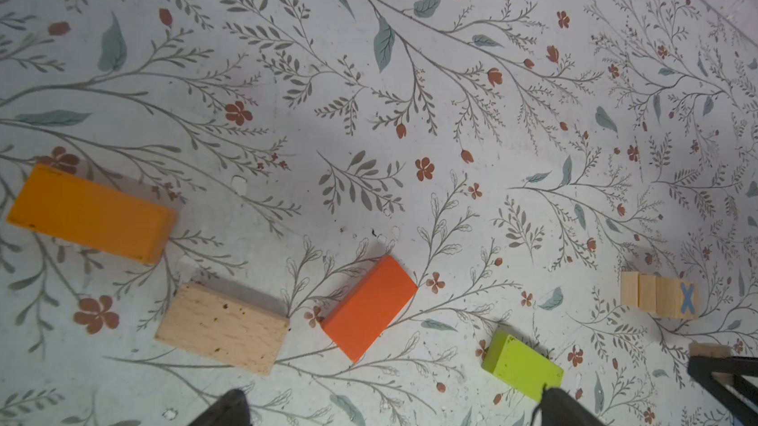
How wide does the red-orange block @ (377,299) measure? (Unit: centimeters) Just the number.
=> 3.1
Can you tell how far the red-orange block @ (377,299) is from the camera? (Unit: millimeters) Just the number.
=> 193
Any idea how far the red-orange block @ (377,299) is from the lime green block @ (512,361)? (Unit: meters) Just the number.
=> 0.112
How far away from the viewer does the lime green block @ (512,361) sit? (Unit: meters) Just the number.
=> 0.222
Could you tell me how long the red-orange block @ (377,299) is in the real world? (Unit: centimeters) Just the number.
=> 5.9
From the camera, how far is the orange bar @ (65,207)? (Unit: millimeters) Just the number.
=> 146
